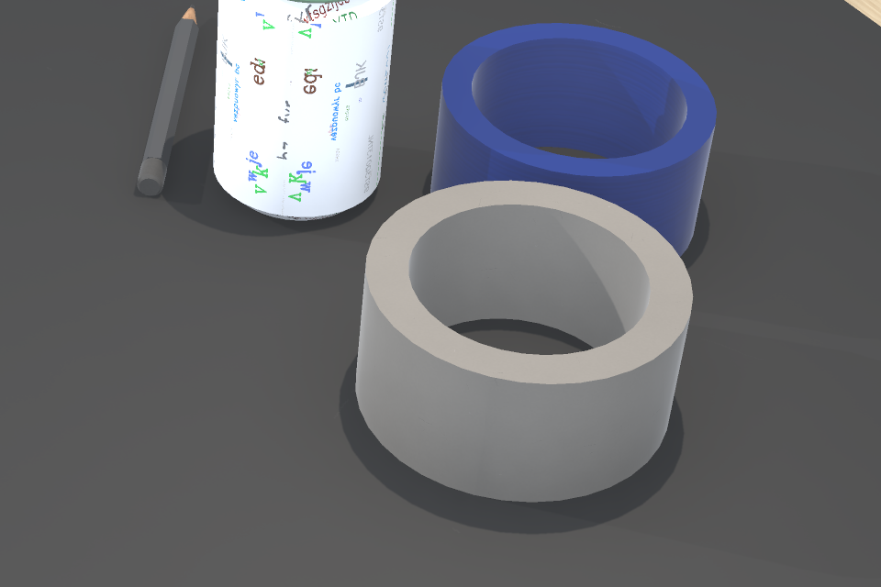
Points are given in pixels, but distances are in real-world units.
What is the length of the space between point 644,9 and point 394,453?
30.0 centimetres

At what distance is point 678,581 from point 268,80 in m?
0.219

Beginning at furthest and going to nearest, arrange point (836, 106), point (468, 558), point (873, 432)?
point (836, 106), point (873, 432), point (468, 558)

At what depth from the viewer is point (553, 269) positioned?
739mm

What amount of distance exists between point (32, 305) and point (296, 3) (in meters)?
0.133

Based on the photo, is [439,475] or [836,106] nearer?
[439,475]

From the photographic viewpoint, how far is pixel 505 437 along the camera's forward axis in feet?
2.194

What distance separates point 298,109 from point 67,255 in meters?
0.094

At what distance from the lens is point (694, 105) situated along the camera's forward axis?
78.0cm

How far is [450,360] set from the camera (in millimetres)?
660

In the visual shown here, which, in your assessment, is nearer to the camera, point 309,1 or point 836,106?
point 309,1

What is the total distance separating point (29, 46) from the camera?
0.860 meters

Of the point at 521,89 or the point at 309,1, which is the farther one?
the point at 521,89

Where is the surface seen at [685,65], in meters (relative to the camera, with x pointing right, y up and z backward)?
(0.088, 0.082, -0.801)

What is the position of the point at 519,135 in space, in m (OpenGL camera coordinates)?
(0.030, 0.059, -0.831)

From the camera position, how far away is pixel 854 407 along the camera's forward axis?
0.734 metres

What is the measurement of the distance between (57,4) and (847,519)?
1.269 ft

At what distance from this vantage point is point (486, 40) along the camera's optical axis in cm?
80.2

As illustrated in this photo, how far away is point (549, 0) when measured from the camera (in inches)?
36.31

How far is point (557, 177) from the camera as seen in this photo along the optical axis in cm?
74.2

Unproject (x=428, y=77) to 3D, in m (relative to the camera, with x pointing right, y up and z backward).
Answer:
(-0.005, 0.084, -0.868)

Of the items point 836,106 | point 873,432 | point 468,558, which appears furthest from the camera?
point 836,106

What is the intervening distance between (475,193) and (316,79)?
0.068m
